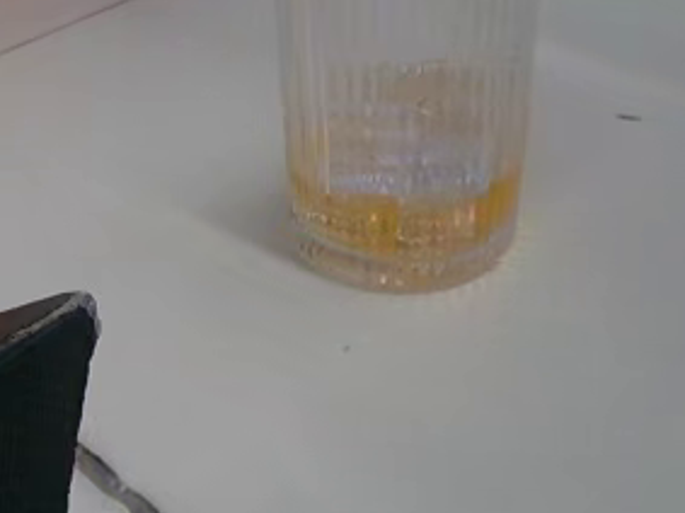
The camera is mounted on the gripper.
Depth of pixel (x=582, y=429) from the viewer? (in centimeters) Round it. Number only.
22
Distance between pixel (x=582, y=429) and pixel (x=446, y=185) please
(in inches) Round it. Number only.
3
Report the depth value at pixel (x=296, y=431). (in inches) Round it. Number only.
9
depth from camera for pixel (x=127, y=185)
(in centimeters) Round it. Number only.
31
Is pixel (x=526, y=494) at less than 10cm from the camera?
No
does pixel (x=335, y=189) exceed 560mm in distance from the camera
No
